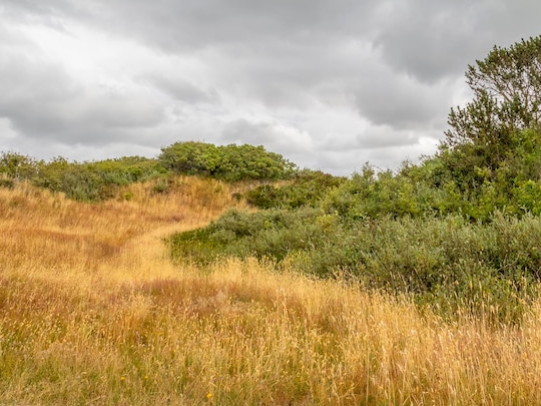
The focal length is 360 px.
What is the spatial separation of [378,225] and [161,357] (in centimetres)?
763

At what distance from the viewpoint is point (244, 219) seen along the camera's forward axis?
1737cm

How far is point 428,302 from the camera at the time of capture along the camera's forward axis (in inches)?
244

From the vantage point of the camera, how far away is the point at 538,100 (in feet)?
46.4

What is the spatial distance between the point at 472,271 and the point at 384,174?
25.2ft

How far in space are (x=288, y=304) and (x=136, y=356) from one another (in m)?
2.75

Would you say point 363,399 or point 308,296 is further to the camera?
point 308,296

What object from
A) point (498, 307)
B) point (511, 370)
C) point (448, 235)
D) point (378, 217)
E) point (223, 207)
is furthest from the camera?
point (223, 207)

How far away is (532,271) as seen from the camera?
652 cm

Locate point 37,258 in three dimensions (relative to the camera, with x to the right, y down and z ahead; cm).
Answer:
(-668, 158, 1055)

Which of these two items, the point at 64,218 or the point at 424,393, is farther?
the point at 64,218

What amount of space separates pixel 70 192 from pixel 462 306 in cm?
2396

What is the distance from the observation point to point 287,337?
470 cm

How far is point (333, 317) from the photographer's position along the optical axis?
5.55m

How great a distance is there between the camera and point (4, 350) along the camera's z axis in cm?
455

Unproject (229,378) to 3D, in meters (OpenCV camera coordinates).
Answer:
(-0.44, 1.92, 4.01)

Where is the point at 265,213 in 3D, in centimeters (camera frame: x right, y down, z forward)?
(-21, 49, 1784)

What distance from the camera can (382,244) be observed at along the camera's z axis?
345 inches

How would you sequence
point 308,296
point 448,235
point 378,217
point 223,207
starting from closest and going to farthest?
point 308,296 < point 448,235 < point 378,217 < point 223,207

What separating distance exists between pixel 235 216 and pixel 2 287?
11905 mm

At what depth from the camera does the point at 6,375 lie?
4059mm

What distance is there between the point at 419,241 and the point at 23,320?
24.6 ft

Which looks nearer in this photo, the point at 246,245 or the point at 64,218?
the point at 246,245
